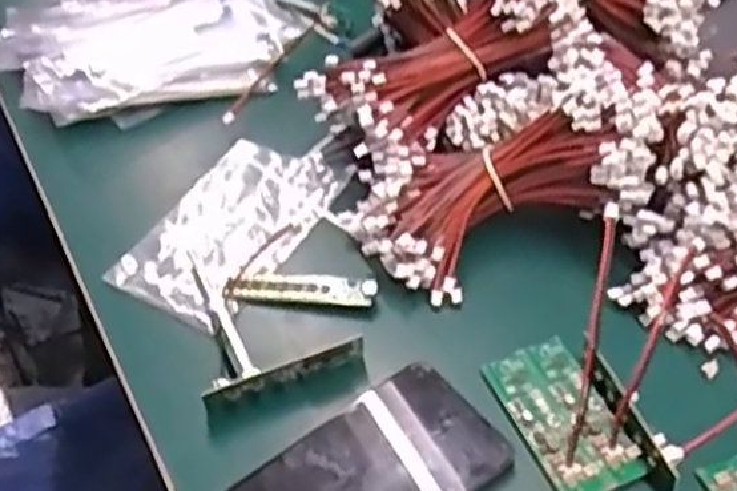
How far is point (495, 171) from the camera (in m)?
0.491
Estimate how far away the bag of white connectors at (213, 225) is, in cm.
55.2
